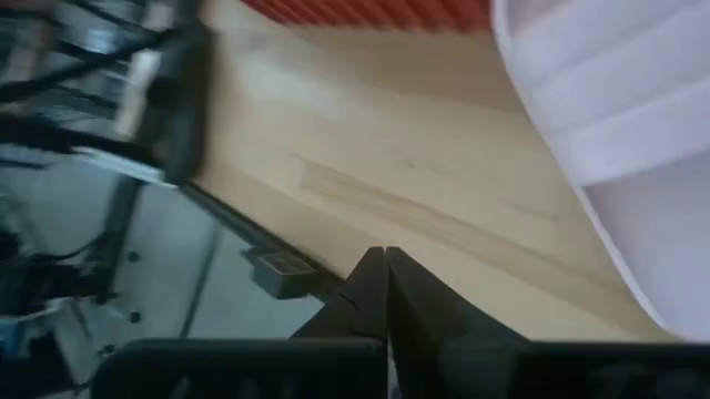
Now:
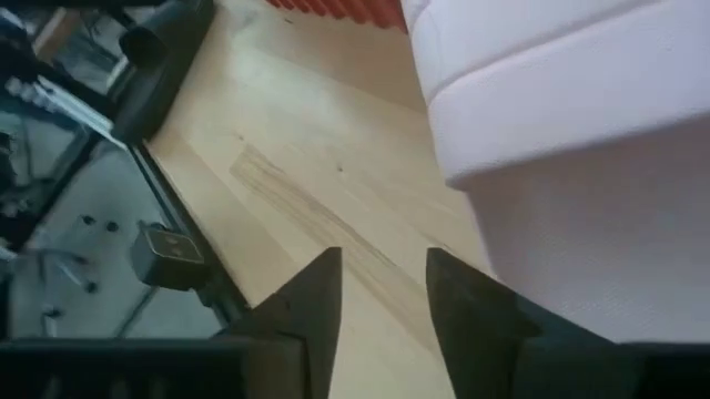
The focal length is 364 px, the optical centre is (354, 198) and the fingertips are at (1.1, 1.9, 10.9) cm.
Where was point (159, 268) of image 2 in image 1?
[287, 284]
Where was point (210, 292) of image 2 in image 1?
[324, 292]
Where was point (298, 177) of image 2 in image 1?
[372, 180]
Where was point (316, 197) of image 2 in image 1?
[396, 193]
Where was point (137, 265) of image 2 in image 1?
[266, 286]
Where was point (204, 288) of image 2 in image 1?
[320, 290]
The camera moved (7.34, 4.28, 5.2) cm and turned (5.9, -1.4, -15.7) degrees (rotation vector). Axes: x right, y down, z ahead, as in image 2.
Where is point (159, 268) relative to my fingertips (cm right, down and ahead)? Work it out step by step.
Match in image 1: (287, 284)
Lens distortion: small
Corrected for the turn = (287, 284) rotated by (-5.9, 1.4, 15.7) degrees = (268, 303)
Disparity in x = 268 - 159 = 109 px
Pixels from centre = 268 - 354 = -86 px
Depth = (focal length · move right - pixels from centre · move ahead) / disparity = (364 · 7.34 - (-86) · 5.2) / 109 = (2671.76 - (-447.2)) / 109 = 3118.96 / 109 = 28.6 cm
Right of the camera ≈ -15.5 cm
Down from the camera ≈ 5.6 cm
Offset = (right, down, depth) - fingertips = (-15.5, 5.6, 28.6) - (1.1, 1.9, 10.9) = (-16.6, 3.7, 17.7) cm
Between the fingers? no
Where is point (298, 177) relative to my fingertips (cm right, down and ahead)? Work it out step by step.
Match in image 1: (372, 180)
Lens distortion: small
Corrected for the turn = (372, 180) rotated by (-5.9, 1.4, 15.7) degrees = (380, 224)
Disparity in x = 380 - 298 = 82 px
Pixels from centre = 380 - 354 = 26 px
Depth = (focal length · move right - pixels from centre · move ahead) / disparity = (364 · 7.34 - 26 · 5.2) / 82 = (2671.76 - 135.2) / 82 = 2536.56 / 82 = 30.9 cm
Right of the camera = (x - centre x) · depth / focal length = (298 - 354) · 30.9 / 364 = -4.8 cm
Down from the camera = (y - centre y) · depth / focal length = (177 - 198) · 30.9 / 364 = -1.8 cm
Offset = (right, down, depth) - fingertips = (-4.8, -1.8, 30.9) - (1.1, 1.9, 10.9) = (-5.9, -3.7, 20.0) cm
Between the fingers? no
